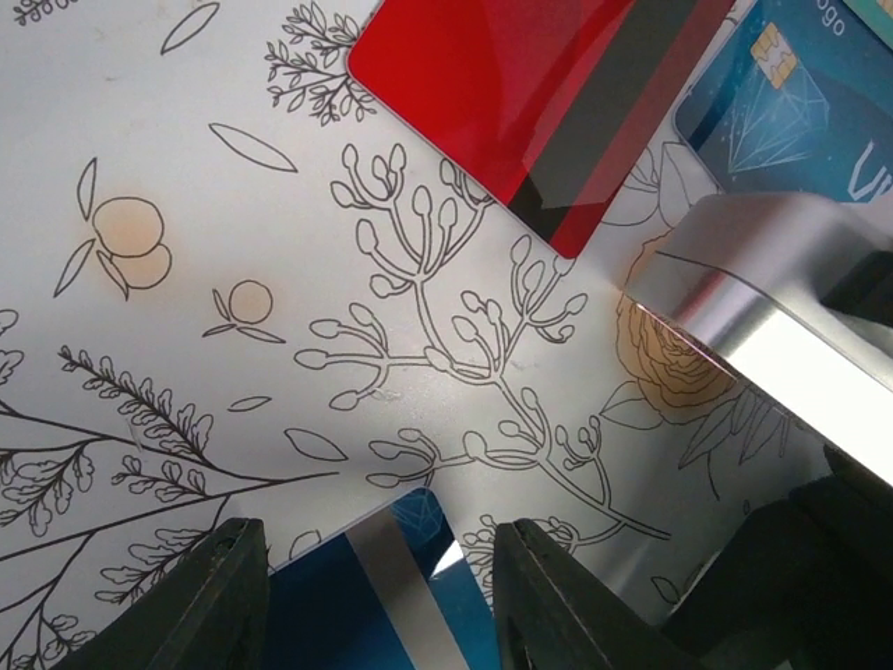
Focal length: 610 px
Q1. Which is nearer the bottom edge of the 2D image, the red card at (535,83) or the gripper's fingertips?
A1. the gripper's fingertips

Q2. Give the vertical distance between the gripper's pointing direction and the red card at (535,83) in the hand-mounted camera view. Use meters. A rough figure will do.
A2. up by 0.07 meters

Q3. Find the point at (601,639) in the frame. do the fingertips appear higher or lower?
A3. higher

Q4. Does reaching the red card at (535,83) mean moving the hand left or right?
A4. right

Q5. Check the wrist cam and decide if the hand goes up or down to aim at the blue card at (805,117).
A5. up

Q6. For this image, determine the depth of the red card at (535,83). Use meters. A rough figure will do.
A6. 0.10 meters

